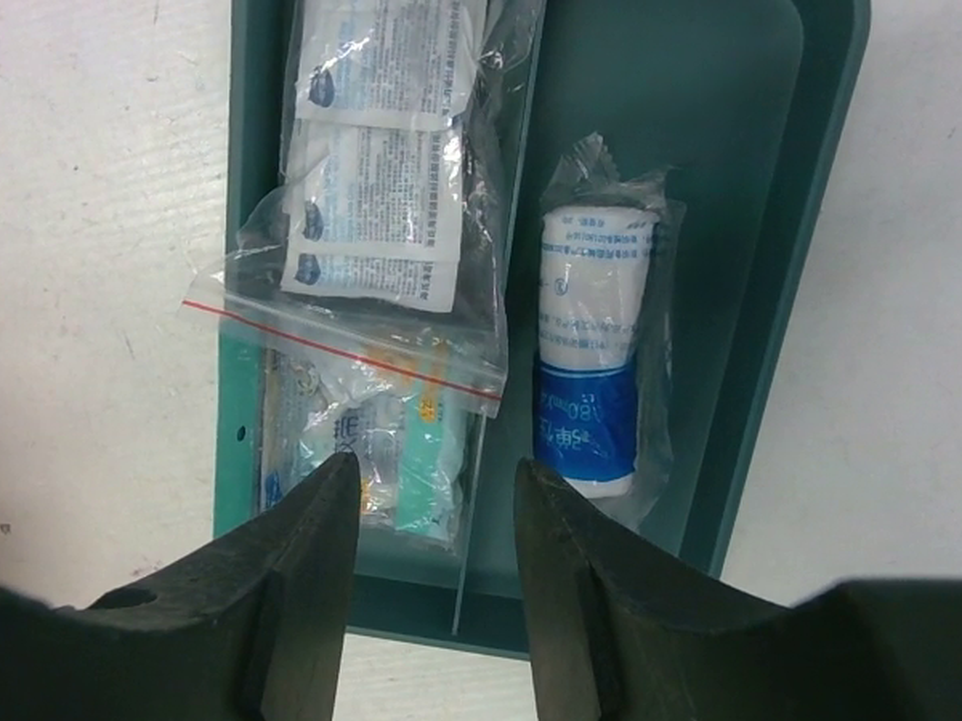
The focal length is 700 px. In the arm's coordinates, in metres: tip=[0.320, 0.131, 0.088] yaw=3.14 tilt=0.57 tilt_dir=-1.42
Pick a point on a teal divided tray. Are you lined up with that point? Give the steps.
Teal divided tray: at (706, 80)
Spot straight below the gripper: (452, 399)
Gap right in the image ≈ 0.068 m
Gap up in the image ≈ 0.085 m
Image right, in the arm's axes = (cos(yaw), sin(yaw)) = (cos(3.14), sin(3.14)) = (-1.000, 0.002)
Image up, in the arm's axes = (-sin(yaw), cos(yaw)) = (-0.002, -1.000)
Move = gap right × image right + gap up × image up = 0.068 × (-1.000, 0.002) + 0.085 × (-0.002, -1.000) = (-0.068, -0.085) m
Target = tip + move = (0.320, 0.131) + (-0.068, -0.085) = (0.252, 0.046) m
Length of the move = √((-0.068)² + (-0.085)²) = 0.109 m
Lined up (within 0.02 m)? 0.109 ≥ 0.02, so no
